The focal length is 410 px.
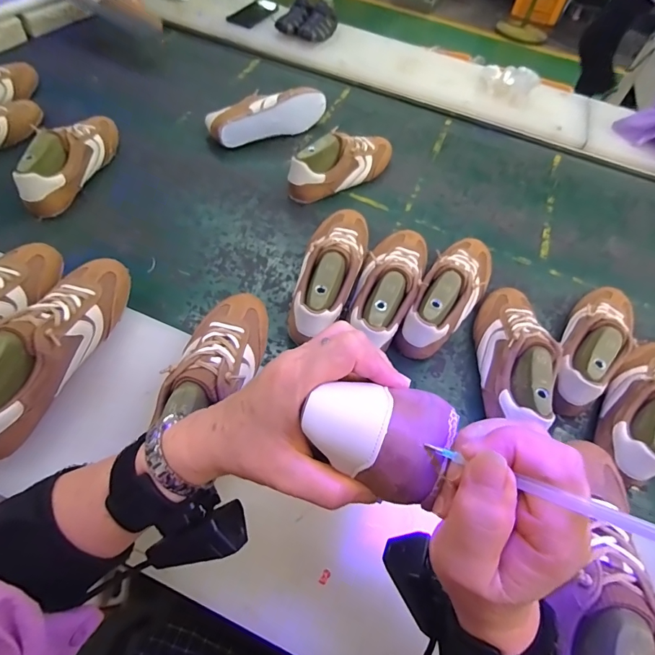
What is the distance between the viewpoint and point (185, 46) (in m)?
1.044

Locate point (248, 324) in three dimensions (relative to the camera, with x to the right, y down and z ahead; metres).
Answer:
(-0.095, -0.004, 0.487)

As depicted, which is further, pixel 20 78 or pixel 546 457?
pixel 20 78

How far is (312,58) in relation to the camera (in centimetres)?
109.0

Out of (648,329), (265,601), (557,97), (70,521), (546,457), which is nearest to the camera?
(546,457)

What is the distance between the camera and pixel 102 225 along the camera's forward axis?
0.706m

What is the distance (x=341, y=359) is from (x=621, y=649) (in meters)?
0.315

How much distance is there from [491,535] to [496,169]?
3.126ft

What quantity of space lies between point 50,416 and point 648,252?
42.40 inches

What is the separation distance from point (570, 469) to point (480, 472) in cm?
3.4

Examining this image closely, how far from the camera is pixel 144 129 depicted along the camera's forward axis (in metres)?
0.862

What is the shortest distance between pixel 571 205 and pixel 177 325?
847 mm

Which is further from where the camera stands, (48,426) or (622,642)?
(48,426)

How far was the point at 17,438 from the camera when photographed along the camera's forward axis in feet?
1.363

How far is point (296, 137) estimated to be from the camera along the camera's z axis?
0.902 meters

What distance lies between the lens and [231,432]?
0.235 meters

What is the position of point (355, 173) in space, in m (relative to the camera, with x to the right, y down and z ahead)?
(0.055, -0.303, 0.798)

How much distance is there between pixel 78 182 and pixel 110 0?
59.5 cm

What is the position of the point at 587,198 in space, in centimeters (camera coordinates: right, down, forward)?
(58.1, -28.8, 90.6)

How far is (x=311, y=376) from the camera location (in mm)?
219

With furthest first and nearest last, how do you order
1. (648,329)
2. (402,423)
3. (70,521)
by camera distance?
(648,329)
(70,521)
(402,423)

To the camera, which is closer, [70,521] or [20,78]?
[70,521]

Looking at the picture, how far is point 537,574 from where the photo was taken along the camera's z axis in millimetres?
169
